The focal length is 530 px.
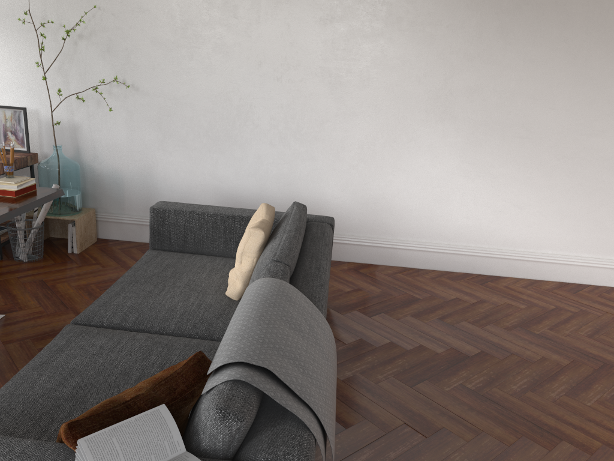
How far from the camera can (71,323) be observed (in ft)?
8.44

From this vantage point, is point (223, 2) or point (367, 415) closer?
point (367, 415)

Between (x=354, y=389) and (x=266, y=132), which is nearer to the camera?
(x=354, y=389)

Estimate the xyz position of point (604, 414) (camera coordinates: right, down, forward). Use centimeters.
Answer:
(156, 90, 278)

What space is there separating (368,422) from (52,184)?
316cm

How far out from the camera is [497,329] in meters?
3.63

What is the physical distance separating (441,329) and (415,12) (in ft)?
7.83

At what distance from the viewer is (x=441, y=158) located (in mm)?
4383

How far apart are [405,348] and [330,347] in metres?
1.36

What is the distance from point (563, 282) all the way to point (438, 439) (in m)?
2.71

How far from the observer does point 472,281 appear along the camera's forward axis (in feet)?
14.7

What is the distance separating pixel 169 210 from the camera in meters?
3.53

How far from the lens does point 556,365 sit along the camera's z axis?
3.23 m

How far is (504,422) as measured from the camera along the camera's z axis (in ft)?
8.71

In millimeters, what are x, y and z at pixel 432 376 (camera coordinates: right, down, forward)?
(709, 759, 3014)

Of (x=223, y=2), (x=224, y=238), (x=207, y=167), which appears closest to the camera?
(x=224, y=238)

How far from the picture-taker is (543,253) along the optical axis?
4564 mm

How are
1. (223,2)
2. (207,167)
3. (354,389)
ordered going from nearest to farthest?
(354,389), (223,2), (207,167)

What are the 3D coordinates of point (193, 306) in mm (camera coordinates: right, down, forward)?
(-590, 334, 2760)

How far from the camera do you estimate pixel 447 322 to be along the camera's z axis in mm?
3689

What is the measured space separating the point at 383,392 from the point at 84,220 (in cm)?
295

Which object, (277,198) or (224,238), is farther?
(277,198)

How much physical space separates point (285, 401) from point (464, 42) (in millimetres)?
3512
